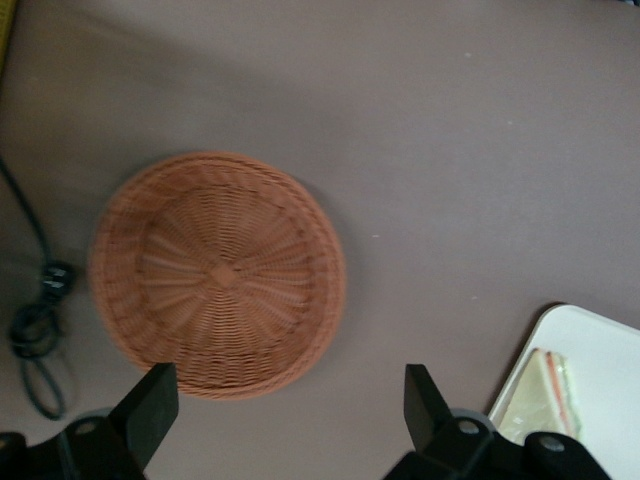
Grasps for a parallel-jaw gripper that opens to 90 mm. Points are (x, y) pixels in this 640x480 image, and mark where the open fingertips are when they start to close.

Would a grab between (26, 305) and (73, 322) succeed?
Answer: No

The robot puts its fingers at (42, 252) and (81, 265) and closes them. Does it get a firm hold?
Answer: No

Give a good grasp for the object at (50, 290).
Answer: [[38, 279], [77, 291]]

